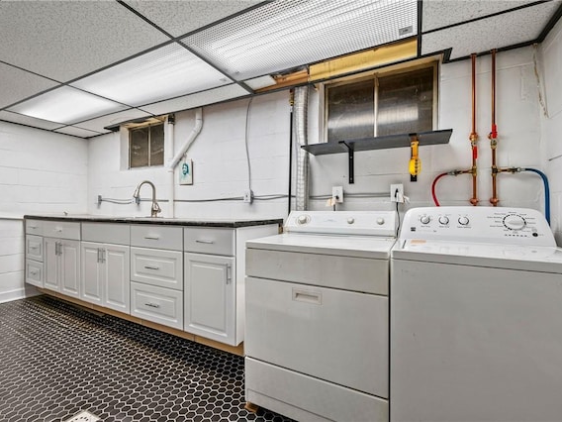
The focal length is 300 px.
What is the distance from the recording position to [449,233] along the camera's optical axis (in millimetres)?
1520

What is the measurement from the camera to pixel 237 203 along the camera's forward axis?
261 centimetres

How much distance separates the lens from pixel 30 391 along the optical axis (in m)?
1.54

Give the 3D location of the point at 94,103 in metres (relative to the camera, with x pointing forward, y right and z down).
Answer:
(2.56, -1.66, -0.96)

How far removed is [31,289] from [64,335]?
1.48 m

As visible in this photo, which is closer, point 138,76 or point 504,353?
point 504,353

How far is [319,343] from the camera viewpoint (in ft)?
4.33

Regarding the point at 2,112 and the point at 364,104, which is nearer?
the point at 364,104

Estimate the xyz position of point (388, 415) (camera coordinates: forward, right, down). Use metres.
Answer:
(1.21, 0.43, 0.82)

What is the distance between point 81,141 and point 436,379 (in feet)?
14.1

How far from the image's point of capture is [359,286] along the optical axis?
49.2 inches

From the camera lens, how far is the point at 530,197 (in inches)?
67.4

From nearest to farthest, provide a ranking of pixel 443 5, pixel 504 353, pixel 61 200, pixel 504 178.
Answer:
pixel 504 353
pixel 443 5
pixel 504 178
pixel 61 200

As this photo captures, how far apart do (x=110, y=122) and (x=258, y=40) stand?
221 cm

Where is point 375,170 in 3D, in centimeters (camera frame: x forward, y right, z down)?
(208, 65, -28)

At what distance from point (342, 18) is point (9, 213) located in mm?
3669

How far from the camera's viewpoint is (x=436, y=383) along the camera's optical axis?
113 cm

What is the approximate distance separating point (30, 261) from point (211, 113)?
2536 millimetres

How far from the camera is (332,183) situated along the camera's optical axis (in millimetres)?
2223

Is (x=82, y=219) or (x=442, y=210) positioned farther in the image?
(x=82, y=219)

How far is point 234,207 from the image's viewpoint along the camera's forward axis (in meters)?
2.63

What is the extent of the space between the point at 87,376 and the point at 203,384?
69 centimetres

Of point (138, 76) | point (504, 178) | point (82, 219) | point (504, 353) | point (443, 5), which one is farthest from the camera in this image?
point (82, 219)
